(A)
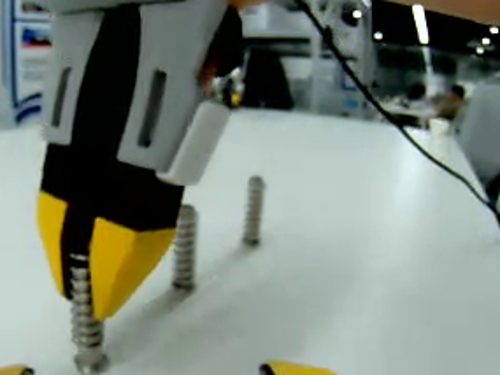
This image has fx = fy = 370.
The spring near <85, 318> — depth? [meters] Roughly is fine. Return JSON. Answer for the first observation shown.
{"estimate_m": 0.14}

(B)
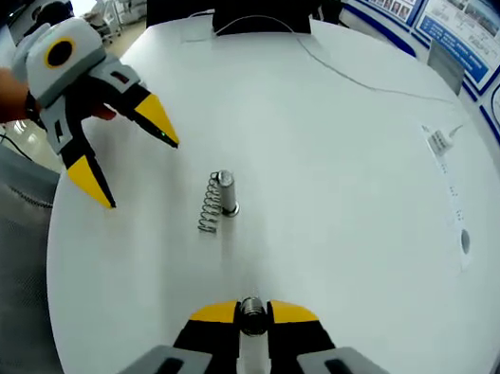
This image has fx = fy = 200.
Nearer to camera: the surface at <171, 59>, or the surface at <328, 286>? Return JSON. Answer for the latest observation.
{"estimate": "surface at <328, 286>"}

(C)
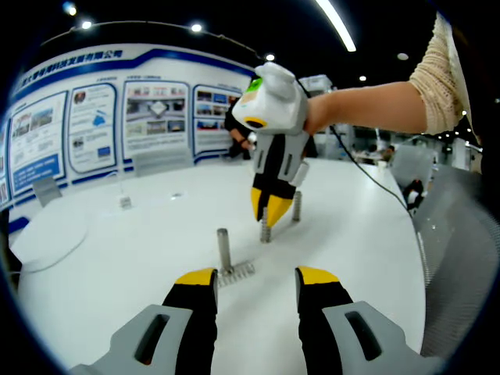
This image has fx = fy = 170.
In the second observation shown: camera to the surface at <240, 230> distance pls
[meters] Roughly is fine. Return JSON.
{"estimate_m": 0.17}

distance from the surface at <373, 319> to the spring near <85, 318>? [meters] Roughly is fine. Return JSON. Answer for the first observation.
{"estimate_m": 0.17}

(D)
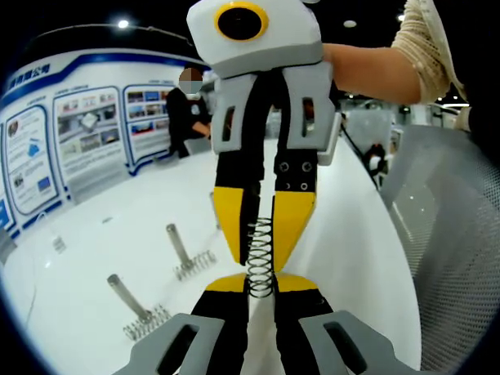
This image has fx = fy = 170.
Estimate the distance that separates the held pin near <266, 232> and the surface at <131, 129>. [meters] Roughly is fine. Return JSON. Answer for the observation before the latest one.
{"estimate_m": 2.09}

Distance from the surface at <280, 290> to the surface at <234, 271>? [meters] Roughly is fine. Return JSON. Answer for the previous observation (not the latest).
{"estimate_m": 0.06}

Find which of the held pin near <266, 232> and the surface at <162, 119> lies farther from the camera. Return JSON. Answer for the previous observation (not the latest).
{"estimate": "surface at <162, 119>"}

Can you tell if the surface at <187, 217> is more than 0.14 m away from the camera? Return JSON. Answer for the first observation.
{"estimate": true}

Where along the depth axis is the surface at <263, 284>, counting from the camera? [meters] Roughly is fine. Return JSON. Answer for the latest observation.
{"estimate_m": 0.09}

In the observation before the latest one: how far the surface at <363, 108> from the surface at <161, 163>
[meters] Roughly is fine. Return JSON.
{"estimate_m": 1.08}

